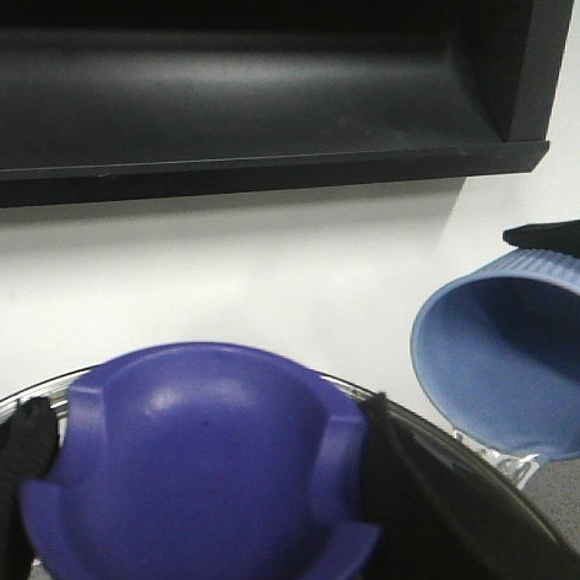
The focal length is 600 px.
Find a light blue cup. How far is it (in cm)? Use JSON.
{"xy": [504, 337], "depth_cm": 27.4}
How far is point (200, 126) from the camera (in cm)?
38.4
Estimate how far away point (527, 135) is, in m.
0.429
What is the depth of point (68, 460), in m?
0.101
